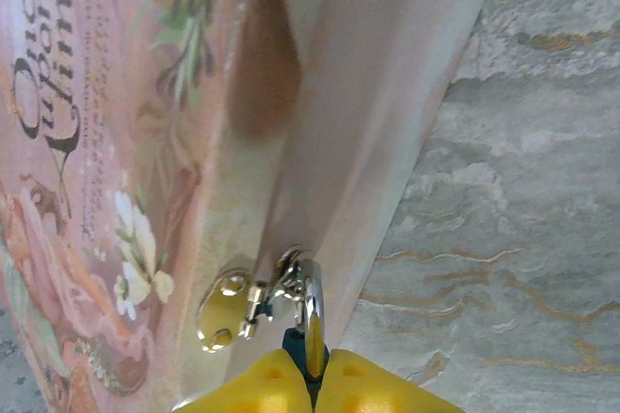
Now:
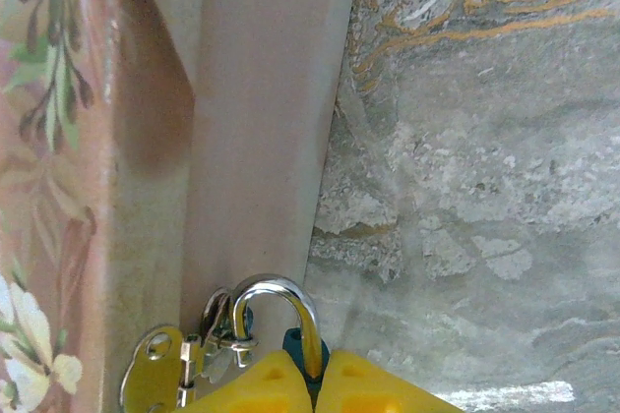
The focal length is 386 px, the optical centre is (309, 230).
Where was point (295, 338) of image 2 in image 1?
on the gripper
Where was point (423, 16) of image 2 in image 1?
out of view
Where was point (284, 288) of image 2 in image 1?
moved
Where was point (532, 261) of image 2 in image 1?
out of view
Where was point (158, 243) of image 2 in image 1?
moved
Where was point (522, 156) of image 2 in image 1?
out of view
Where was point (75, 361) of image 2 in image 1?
moved
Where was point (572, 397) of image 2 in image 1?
out of view
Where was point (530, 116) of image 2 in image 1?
out of view
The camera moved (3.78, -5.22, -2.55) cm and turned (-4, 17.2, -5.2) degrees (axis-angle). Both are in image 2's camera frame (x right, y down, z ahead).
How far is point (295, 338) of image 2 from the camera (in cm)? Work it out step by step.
Same point in image 1: it moves with the camera, so can't triangulate
Depth by eye ≈ 9.2 cm
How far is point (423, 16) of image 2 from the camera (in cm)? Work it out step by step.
Same point in image 1: out of view, so can't triangulate
Depth by eye ≈ 11.1 cm
